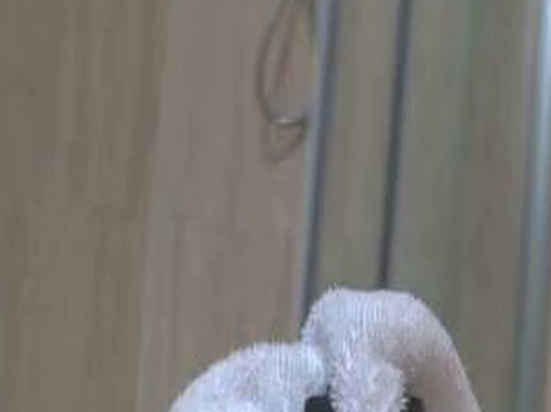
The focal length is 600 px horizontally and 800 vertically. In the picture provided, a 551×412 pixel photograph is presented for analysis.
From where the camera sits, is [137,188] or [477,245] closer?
[477,245]

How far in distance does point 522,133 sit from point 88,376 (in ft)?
2.85

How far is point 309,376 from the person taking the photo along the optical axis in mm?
194

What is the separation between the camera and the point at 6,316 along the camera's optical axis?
1.08 m

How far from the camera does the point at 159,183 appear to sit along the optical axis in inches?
49.27

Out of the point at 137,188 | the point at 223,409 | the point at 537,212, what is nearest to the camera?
the point at 223,409

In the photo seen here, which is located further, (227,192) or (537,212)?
(227,192)

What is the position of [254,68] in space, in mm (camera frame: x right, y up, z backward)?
(-35, 192, -1118)

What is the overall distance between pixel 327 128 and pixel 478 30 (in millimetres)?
302

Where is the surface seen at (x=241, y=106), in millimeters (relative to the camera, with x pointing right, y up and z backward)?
(-59, 140, -1128)

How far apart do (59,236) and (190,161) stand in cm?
26.3

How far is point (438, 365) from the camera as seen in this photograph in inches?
7.60

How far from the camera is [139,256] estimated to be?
124.6cm

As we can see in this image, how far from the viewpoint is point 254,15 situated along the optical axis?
1131mm

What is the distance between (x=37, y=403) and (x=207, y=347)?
31.1 cm

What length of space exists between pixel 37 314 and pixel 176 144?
1.159 feet

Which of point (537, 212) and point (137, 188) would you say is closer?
point (537, 212)

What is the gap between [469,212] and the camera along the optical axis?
29.87 inches

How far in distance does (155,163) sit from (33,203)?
252mm

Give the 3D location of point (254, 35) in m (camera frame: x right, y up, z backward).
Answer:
(-0.035, 0.240, -1.126)

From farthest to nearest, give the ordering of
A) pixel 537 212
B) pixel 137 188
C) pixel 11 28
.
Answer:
1. pixel 137 188
2. pixel 11 28
3. pixel 537 212

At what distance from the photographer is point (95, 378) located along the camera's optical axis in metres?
1.19

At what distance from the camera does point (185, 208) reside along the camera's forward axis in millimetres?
1198
